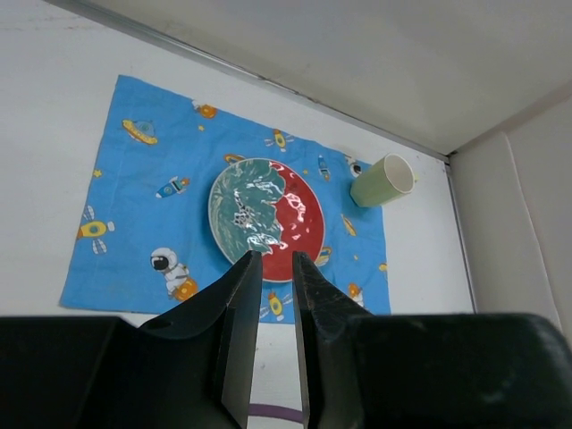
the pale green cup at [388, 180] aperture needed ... 2.9 inches
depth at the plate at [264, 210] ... 23.3 inches
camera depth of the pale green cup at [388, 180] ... 25.0 inches
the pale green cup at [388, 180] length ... 4.9 inches
